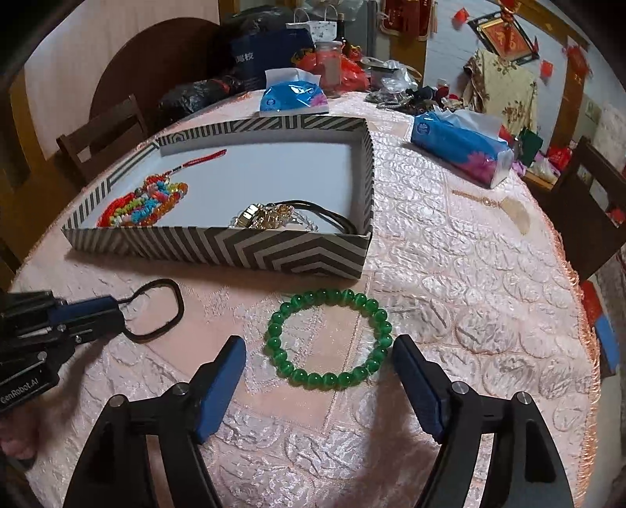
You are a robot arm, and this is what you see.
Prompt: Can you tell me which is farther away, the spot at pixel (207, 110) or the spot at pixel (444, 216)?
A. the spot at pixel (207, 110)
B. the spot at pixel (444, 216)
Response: A

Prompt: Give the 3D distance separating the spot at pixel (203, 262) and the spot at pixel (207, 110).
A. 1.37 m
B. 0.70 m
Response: B

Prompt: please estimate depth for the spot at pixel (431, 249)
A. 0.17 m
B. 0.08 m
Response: A

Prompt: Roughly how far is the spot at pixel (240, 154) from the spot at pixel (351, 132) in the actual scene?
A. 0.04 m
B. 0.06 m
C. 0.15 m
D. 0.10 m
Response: C

